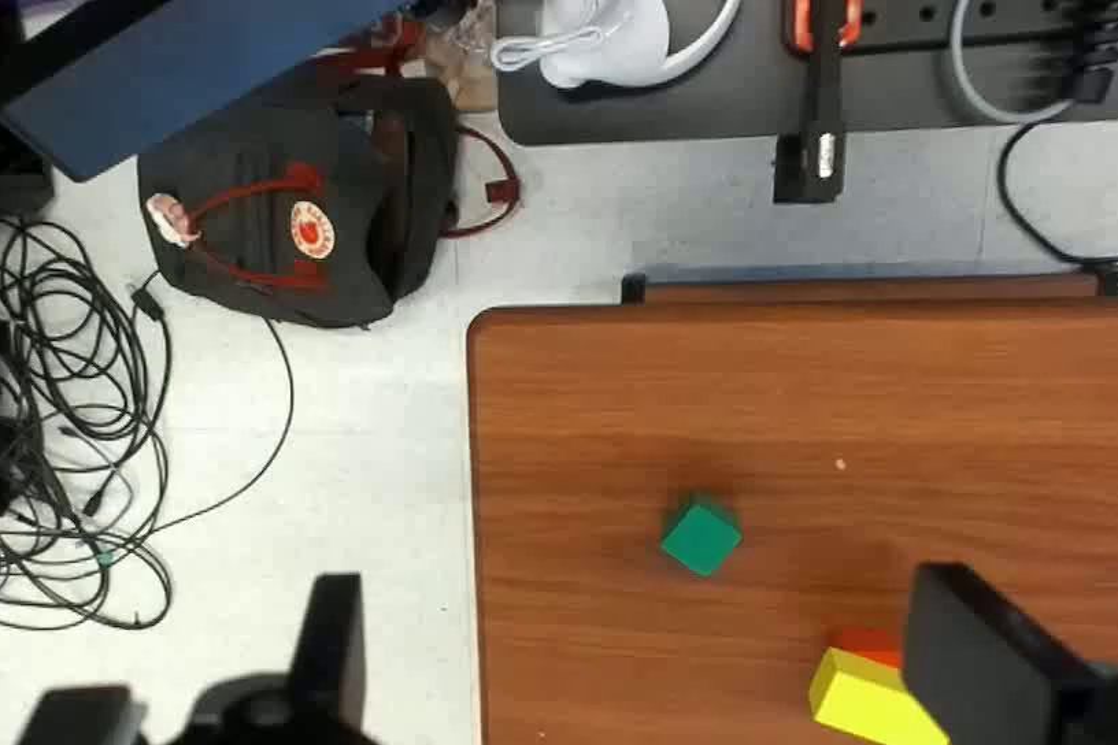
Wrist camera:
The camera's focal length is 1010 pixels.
From the cube @ (704, 536) to the yellow block @ (862, 703) it is 111 mm.
A gripper closing on the cube @ (704, 536) needs an opening of about 35 mm.
In this image, the depth of the cube @ (704, 536) is roughly 518 mm.
The camera is separated from the yellow block @ (862, 703) by 492 mm.
